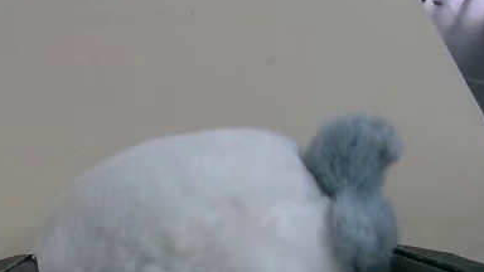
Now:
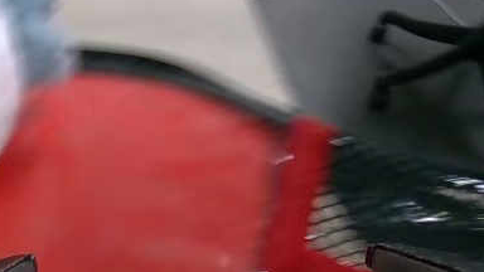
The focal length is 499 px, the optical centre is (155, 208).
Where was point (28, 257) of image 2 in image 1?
on the gripper
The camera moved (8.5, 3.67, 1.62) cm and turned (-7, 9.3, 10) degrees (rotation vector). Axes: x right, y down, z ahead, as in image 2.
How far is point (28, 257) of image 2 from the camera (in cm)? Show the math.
Match in image 1: it moves with the camera, so can't triangulate
Depth by eye ≈ 9.9 cm
